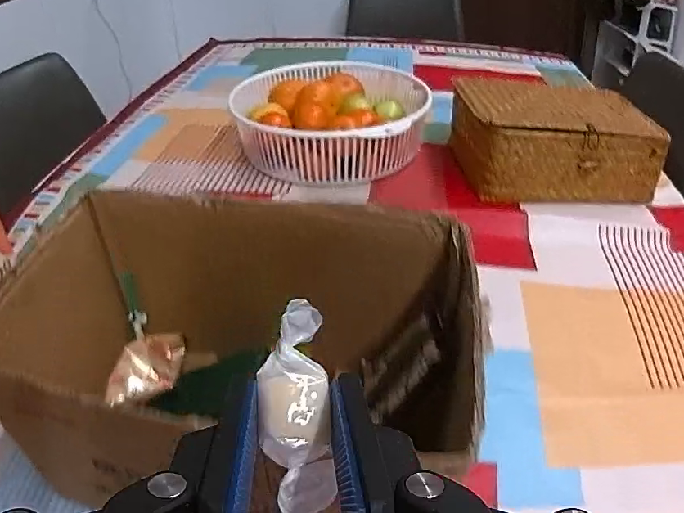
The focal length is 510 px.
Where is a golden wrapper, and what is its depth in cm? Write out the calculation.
Position in the image: (146, 369)
Endpoints: (140, 336), (148, 399)
Apparent size = √((148 − 140)² + (399 − 336)²) = 64 px
Physical size ≈ 4.1 cm
Depth = focal length × physical size ÷ apparent size = 510 × 4.1 ÷ 64 = 32.7 cm
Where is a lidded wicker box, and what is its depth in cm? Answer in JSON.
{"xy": [555, 141], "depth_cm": 47.8}
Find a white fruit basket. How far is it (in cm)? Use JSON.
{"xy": [327, 164], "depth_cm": 55.2}
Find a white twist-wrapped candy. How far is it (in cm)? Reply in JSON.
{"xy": [294, 402], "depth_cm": 11.6}
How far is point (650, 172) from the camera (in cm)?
49.1
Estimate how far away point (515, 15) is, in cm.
205.5
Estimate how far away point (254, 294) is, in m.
0.321
